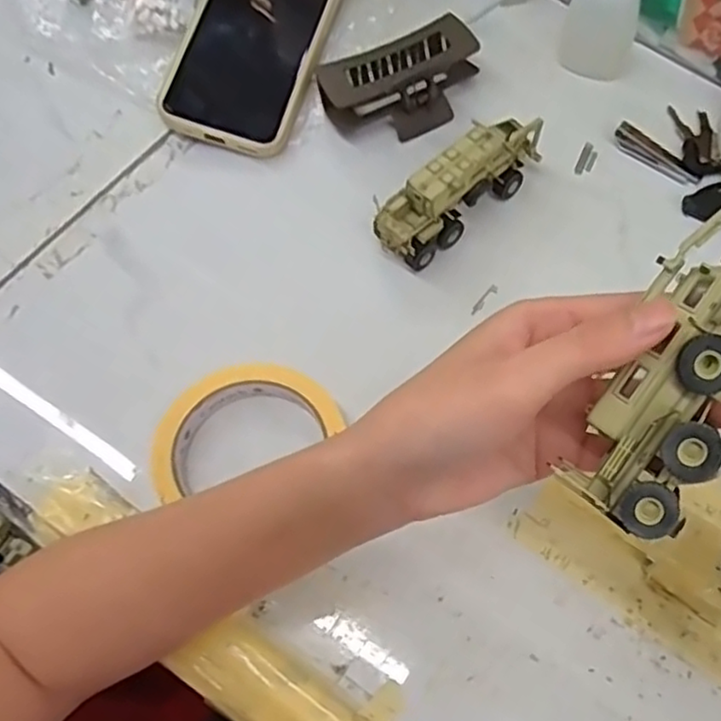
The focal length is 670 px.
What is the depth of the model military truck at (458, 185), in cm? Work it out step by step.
Edge pixels: (385, 250), (542, 120)
Actual size ≈ 12.1 cm
Apparent size = √((542 - 385)² + (250 - 120)²) = 204 px
Distance = focal length × actual size / apparent size = 670 × 12.1 / 204 = 39.7 cm
